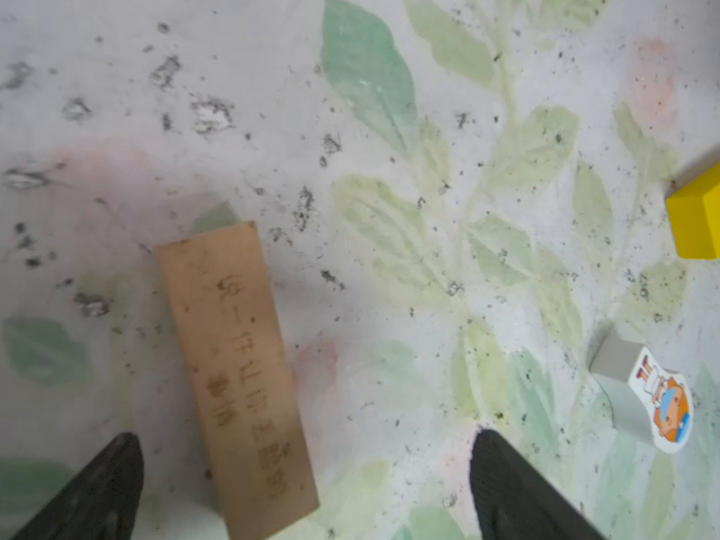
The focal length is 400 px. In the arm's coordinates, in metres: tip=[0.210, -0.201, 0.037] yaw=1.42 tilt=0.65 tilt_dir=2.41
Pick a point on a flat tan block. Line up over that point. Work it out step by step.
Flat tan block: pixel (240, 379)
Spot straight below the gripper: (286, 437)
Offset right in the image ≈ -0.012 m
Offset up in the image ≈ 0.015 m
Image right, in the arm's axes = (cos(yaw), sin(yaw)) = (cos(1.42), sin(1.42)) = (0.150, 0.989)
Image up, in the arm's axes = (-sin(yaw), cos(yaw)) = (-0.989, 0.150)
Move = offset right × image right + offset up × image up = -0.012 × (0.150, 0.989) + 0.015 × (-0.989, 0.150) = (-0.017, -0.010) m
Goal = tip + move = (0.210, -0.201) + (-0.017, -0.010) = (0.193, -0.211) m
Length of the move = √((-0.017)² + (-0.010)²) = 0.01972 m
Lined up before the move (within 0.02 m)? 0.01972 < 0.02, so yes
